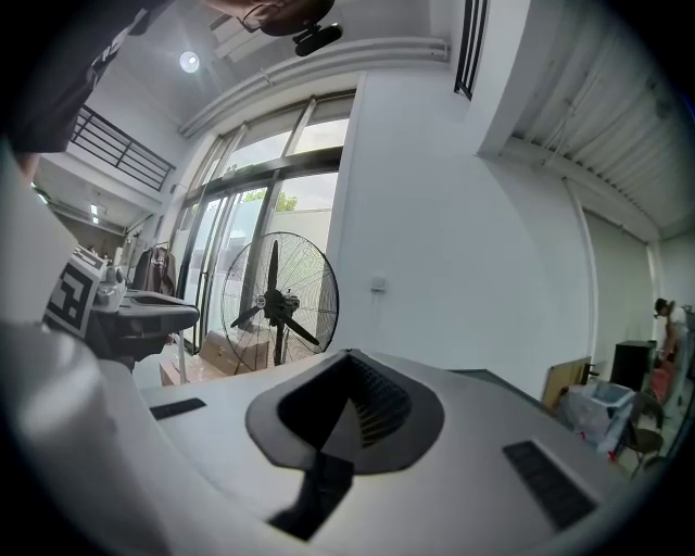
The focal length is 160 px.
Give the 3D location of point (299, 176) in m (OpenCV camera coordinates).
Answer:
(-0.616, -1.162, 1.823)

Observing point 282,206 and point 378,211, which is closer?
point 378,211

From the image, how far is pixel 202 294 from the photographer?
5.798 ft

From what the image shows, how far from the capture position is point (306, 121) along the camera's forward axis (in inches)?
82.80

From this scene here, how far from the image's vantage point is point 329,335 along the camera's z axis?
708 millimetres

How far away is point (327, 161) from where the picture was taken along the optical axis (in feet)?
5.431

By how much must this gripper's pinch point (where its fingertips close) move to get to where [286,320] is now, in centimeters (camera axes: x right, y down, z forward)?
(-31.7, 20.5, 69.0)

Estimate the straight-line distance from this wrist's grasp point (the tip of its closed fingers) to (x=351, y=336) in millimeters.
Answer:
969

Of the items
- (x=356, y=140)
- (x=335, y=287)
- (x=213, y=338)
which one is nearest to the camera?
(x=335, y=287)

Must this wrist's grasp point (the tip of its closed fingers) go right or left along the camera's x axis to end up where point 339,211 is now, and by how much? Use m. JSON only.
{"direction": "left", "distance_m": 0.067}

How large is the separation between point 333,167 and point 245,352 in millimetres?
1992

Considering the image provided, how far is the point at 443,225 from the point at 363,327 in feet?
2.816

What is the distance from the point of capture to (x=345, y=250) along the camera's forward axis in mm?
1123

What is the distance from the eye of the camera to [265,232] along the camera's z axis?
5.677 feet

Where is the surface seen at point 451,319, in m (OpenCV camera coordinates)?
(0.618, 0.298, 0.887)

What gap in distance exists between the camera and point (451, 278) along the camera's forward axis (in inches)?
36.68

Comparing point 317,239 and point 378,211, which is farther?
point 317,239

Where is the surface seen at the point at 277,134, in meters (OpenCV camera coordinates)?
(-1.204, -2.294, 2.162)

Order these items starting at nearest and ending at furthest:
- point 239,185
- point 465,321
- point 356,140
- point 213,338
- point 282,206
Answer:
point 465,321
point 213,338
point 356,140
point 282,206
point 239,185

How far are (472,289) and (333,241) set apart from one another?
38.37 inches

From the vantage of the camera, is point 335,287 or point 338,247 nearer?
point 335,287

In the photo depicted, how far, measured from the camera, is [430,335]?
898mm

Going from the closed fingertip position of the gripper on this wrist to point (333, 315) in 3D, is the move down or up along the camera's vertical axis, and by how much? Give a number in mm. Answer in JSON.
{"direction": "down", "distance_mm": 149}

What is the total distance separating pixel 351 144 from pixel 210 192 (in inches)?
99.98

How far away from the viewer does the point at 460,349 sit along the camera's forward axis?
83.4 centimetres

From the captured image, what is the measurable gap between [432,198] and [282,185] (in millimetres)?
1730

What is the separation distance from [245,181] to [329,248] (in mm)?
1926
